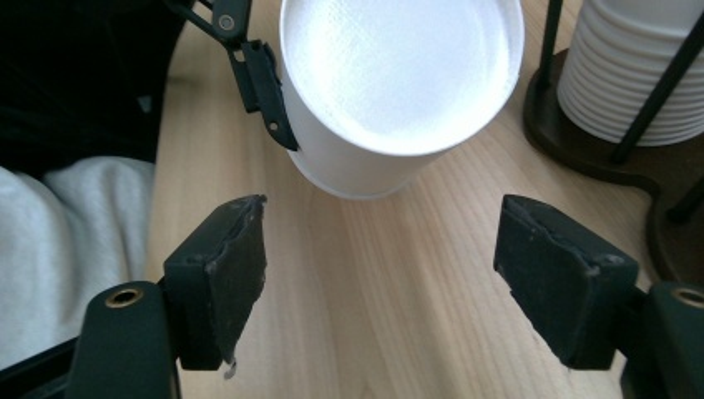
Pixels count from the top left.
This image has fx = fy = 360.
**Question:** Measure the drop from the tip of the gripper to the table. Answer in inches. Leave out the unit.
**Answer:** 3.4

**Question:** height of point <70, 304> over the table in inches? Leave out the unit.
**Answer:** 1.5

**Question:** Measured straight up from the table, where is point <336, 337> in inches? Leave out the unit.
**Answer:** 0.0

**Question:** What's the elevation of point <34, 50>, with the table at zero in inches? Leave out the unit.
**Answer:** 3.5

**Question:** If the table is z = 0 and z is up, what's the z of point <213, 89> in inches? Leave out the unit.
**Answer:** 0.0

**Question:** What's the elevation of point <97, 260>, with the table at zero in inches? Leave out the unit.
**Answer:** 1.0

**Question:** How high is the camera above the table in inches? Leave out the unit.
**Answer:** 7.3

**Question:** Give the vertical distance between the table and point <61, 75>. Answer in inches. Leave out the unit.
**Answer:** 2.6

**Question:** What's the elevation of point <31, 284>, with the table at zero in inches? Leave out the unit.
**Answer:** 1.8

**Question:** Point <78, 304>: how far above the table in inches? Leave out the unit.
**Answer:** 1.3

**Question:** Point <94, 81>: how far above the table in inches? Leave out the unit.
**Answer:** 2.0

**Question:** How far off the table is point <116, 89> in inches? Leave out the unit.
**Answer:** 1.3

